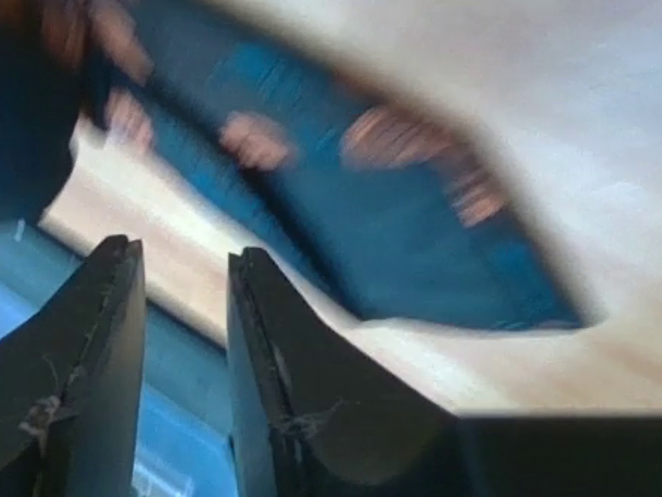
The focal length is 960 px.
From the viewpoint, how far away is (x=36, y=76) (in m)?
0.192

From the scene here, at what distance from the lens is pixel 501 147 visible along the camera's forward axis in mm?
170

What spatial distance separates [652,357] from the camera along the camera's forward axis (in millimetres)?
204

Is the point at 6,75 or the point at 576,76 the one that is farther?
the point at 6,75

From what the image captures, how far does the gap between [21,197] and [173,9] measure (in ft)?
0.175

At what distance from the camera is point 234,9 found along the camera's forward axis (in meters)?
0.176

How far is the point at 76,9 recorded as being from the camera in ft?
0.630

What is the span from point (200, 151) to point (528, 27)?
92 mm

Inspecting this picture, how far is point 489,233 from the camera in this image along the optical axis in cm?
18.9

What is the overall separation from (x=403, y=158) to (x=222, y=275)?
5.31 inches

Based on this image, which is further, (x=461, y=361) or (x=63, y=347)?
(x=461, y=361)

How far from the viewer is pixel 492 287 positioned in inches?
7.93

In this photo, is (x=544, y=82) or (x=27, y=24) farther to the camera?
(x=27, y=24)

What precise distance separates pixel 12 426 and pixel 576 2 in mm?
94

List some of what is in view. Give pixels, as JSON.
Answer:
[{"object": "tie", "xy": [363, 184]}]

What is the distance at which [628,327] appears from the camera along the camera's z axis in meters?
0.199

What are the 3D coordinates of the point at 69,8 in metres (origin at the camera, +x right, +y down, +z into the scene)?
(-0.055, -0.050, 0.192)

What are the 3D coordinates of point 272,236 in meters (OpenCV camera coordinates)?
(-0.014, -0.003, 0.225)
